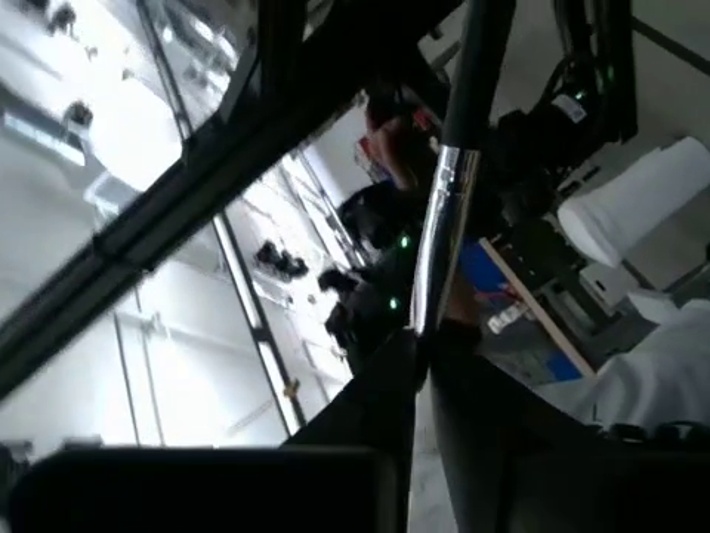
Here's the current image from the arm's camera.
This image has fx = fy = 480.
[request] Which is nearest the camera out of the spot at pixel (96, 436) and the spot at pixel (647, 208)?
[reply] The spot at pixel (647, 208).
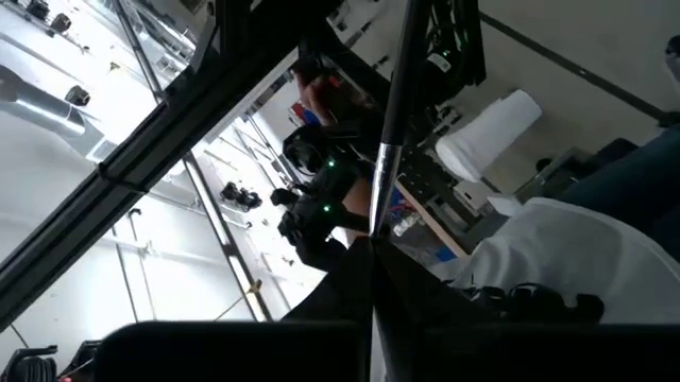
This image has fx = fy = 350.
[request] Which is nearest the camera out of the spot at pixel (462, 119) and the spot at pixel (526, 41)?
[reply] The spot at pixel (526, 41).
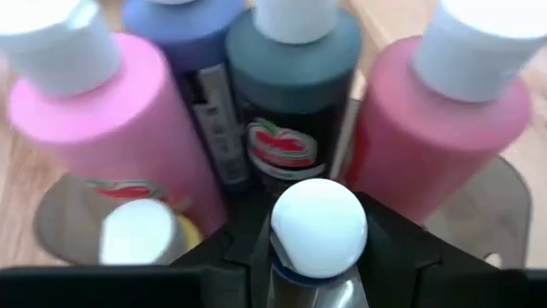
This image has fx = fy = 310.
[request] Which is nearest the camera out of the white cap at (319, 228) and the spot at pixel (185, 201)?
[reply] The white cap at (319, 228).
